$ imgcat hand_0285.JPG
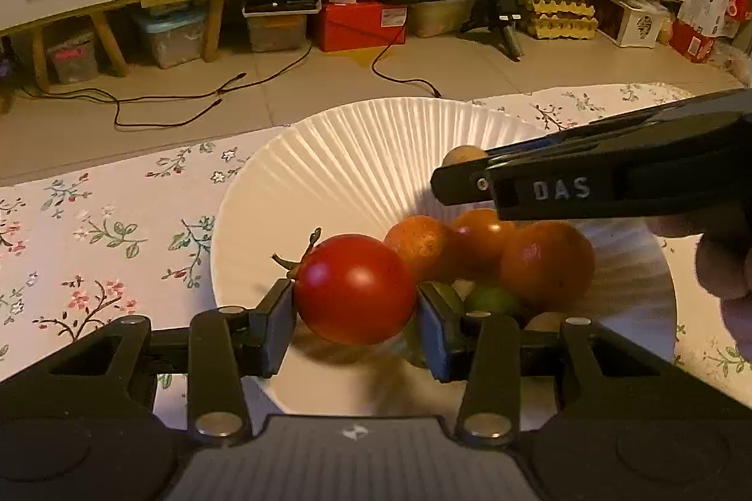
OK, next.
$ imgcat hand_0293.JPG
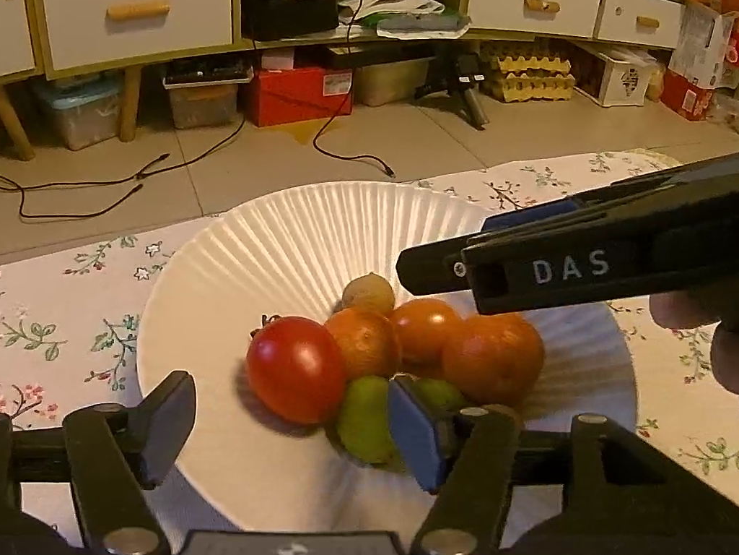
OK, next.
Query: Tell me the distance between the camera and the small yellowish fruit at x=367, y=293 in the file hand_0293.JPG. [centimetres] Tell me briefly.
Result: About 23.8 cm.
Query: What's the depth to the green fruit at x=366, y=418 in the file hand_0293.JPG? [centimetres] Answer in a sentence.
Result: It's about 18.8 cm away.
